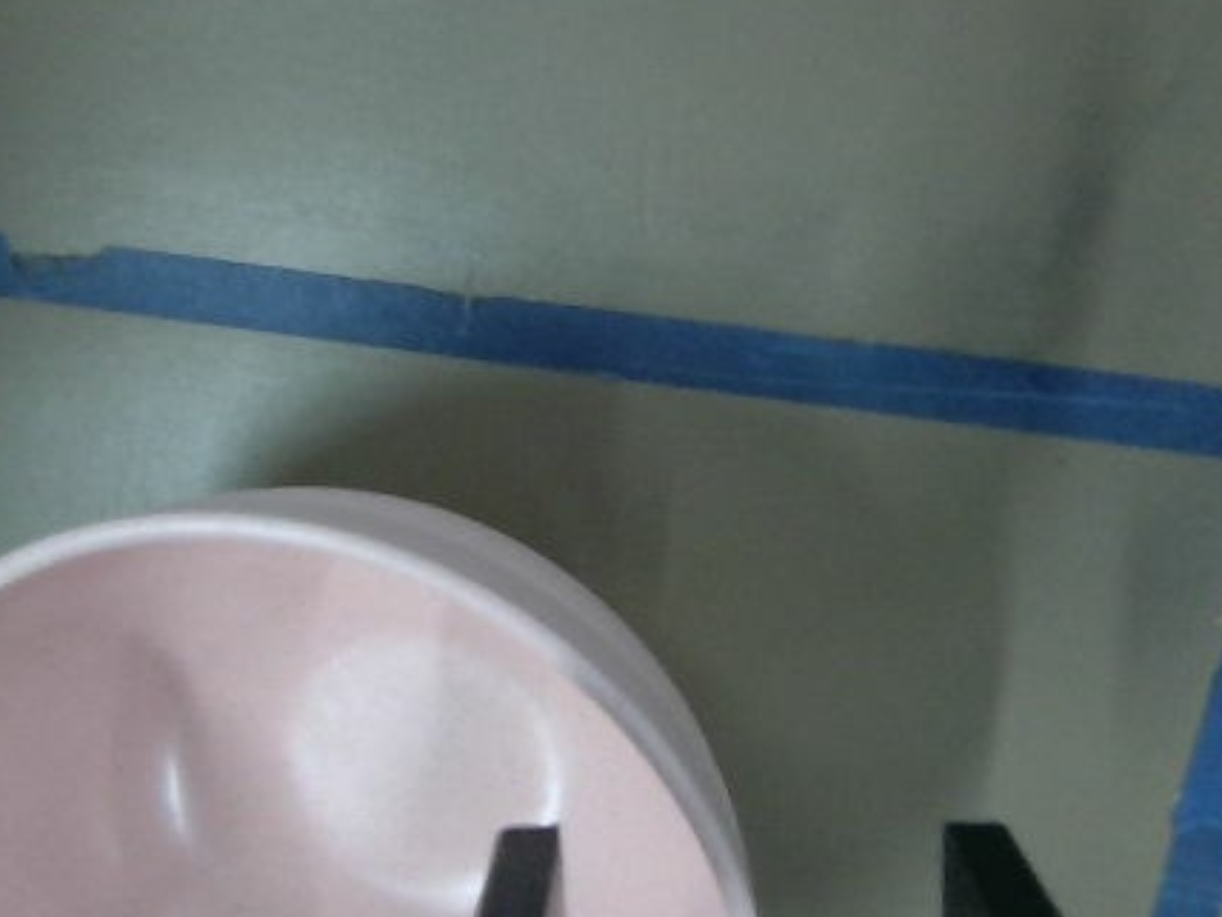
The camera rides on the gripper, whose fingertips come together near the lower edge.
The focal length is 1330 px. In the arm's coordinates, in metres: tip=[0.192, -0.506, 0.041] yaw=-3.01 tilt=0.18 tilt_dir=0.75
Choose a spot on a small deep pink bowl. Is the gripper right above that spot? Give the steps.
Small deep pink bowl: pixel (181, 778)
Where the gripper would land: (752, 904)
Error right in the picture: about -0.090 m
Error up in the picture: about -0.003 m
Picture right, in the arm's axes = (cos(yaw), sin(yaw)) = (cos(-3.01), sin(-3.01)) = (-0.991, -0.131)
Picture up, in the arm's axes = (-sin(yaw), cos(yaw)) = (0.131, -0.991)
Move = error right * picture right + error up * picture up = -0.090 * (-0.991, -0.131) + (-0.003) * (0.131, -0.991) = (0.089, 0.015) m
New position = tip + move = (0.192, -0.506) + (0.089, 0.015) = (0.281, -0.491) m
Distance to move = sqrt(0.089^2 + 0.015^2) = 0.090 m
Lined up (within 0.02 m)? 0.090 >= 0.02, so no
